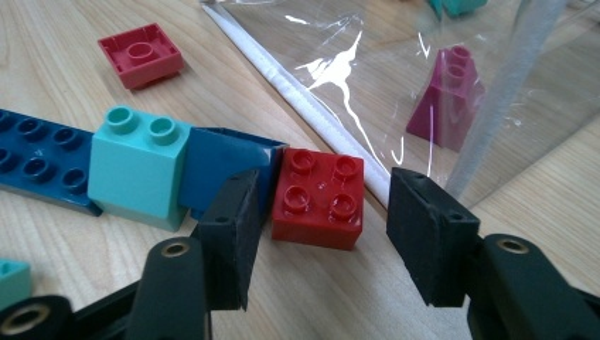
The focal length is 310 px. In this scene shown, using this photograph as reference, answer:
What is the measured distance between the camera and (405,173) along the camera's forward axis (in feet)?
0.303

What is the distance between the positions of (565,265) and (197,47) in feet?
0.685

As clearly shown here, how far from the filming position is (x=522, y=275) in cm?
5.6

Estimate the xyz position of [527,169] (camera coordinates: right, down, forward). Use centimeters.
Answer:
(11.0, 0.0, 14.7)

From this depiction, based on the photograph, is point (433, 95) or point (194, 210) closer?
point (194, 210)

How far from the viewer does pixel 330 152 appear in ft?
0.477

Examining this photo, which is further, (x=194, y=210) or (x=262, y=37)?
(x=262, y=37)

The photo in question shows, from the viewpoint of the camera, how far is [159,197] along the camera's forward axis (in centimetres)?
10.8

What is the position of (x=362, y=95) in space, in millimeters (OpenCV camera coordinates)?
(34, -40, 167)

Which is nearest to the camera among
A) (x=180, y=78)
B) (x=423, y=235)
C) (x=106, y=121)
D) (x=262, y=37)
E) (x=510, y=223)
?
(x=423, y=235)

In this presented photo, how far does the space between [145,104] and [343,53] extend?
11.6cm

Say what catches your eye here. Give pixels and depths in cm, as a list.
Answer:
- red brick (320, 196): 11.0 cm
- blue brick (212, 166): 10.9 cm

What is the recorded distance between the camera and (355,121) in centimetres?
15.7

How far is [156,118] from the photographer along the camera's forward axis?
0.107 m

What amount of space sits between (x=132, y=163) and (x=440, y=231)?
0.325 feet

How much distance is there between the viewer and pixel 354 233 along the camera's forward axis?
0.105 metres

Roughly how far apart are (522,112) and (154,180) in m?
0.187

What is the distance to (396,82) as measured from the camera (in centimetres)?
17.5
